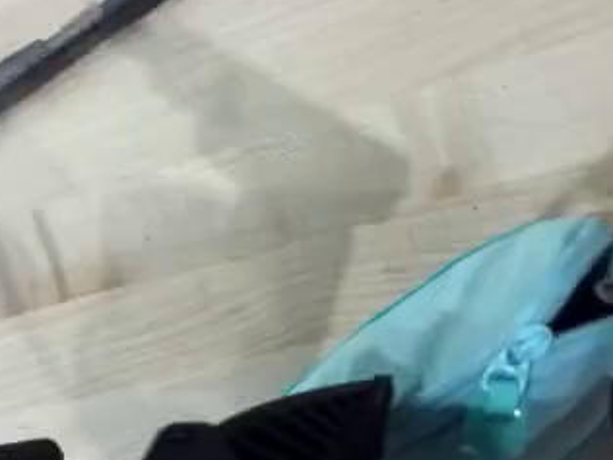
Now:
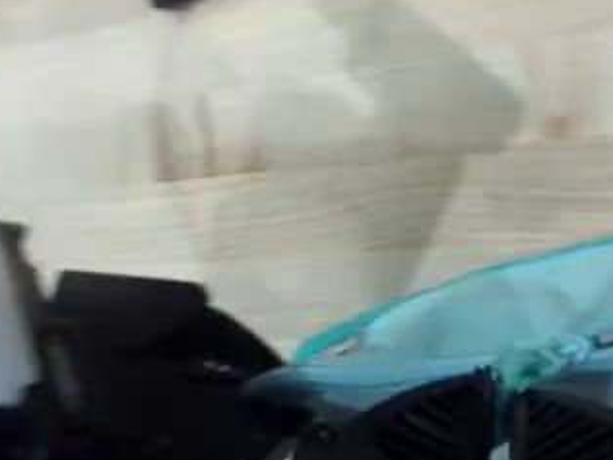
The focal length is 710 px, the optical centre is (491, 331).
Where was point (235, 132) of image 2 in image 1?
[84, 247]
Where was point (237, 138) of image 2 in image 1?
[88, 253]
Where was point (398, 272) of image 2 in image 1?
[300, 372]
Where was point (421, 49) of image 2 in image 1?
[281, 121]
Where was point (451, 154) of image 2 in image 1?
[335, 230]
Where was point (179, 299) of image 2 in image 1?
out of view
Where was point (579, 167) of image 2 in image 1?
[480, 222]
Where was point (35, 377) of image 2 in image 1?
out of view
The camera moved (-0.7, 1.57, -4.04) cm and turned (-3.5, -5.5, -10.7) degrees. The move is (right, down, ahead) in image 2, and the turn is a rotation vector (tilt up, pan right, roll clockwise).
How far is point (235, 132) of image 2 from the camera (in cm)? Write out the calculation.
Match in image 1: (84, 247)
Lens distortion: small
Corrected for the turn = (84, 247) rotated by (3.5, 5.5, 10.7) degrees = (191, 142)
Parallax in x = 191 - 235 = -44 px
Pixels from centre = 191 - 491 = -300 px
Depth = (focal length · move right - pixels from centre · move ahead) / parallax = (710 · (-0.7) - (-300) · (-4.04)) / (-44) = (-497 - 1212) / (-44) = -1709 / (-44) = 38.8 cm
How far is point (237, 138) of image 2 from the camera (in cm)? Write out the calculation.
Match in image 1: (88, 253)
Lens distortion: small
Corrected for the turn = (88, 253) rotated by (3.5, 5.5, 10.7) degrees = (194, 149)
Parallax in x = 194 - 237 = -43 px
Pixels from centre = 194 - 491 = -297 px
Depth = (focal length · move right - pixels from centre · move ahead) / parallax = (710 · (-0.7) - (-297) · (-4.04)) / (-43) = (-497 - 1199.88) / (-43) = -1696.88 / (-43) = 39.5 cm
